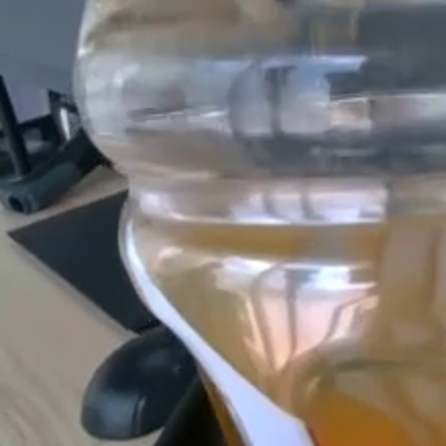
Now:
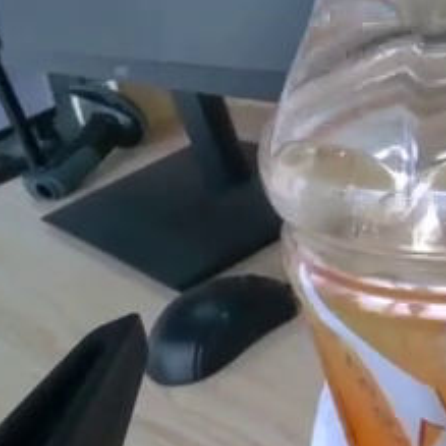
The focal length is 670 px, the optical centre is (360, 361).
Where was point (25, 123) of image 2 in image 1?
[17, 127]
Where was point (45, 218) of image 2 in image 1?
[11, 234]
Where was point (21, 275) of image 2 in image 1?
out of view
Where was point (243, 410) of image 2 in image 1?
out of view
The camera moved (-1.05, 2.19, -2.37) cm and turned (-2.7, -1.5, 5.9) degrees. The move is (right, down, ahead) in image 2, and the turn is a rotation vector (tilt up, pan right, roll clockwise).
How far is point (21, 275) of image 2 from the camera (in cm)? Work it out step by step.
Same point in image 1: out of view, so can't triangulate
Estimated depth ≈ 49.7 cm
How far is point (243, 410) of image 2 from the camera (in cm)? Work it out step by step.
Same point in image 1: out of view, so can't triangulate
Estimated depth ≈ 32.6 cm
